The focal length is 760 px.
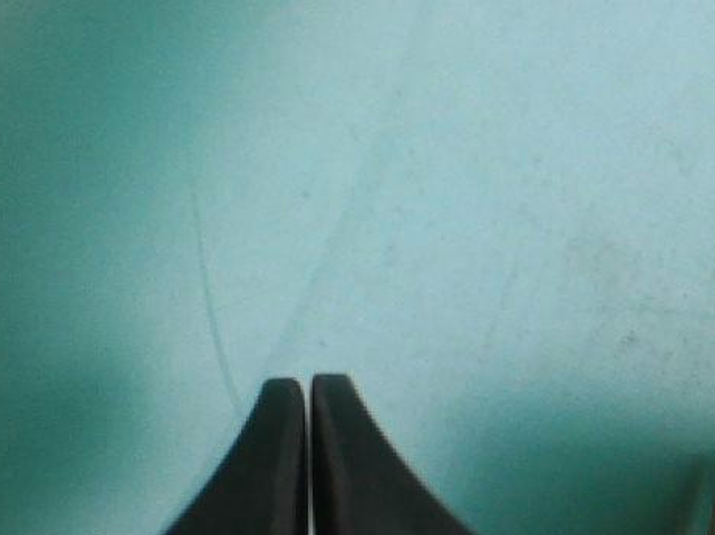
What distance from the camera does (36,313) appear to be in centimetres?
22.0

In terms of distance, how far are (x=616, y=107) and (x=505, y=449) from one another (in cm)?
14.6

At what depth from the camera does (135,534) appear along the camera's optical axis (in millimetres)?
223

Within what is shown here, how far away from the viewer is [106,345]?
227 millimetres

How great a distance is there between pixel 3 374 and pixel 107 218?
5.4 centimetres

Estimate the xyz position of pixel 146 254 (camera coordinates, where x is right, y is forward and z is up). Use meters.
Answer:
(-0.066, 0.235, 0.004)

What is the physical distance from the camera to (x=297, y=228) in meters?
0.257

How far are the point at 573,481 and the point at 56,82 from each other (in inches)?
8.80

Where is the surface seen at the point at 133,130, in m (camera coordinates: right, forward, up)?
(-0.071, 0.239, 0.044)

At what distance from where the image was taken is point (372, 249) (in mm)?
267

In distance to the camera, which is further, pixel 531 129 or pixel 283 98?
pixel 531 129

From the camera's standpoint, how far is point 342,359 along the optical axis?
257mm

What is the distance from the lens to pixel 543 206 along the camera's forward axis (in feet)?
0.978

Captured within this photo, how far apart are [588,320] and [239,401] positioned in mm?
139

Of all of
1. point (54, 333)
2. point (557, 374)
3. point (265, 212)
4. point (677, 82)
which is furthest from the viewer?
point (677, 82)

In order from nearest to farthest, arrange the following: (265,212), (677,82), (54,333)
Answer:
(54,333)
(265,212)
(677,82)

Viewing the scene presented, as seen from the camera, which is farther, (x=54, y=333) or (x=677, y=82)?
(x=677, y=82)

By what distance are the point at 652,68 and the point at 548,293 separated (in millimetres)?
113

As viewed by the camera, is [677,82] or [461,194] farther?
[677,82]

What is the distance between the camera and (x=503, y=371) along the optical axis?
0.921 ft

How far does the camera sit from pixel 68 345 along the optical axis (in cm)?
22.2

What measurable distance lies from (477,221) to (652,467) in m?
0.113

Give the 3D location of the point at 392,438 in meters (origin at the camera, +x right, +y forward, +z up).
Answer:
(0.011, 0.260, -0.057)
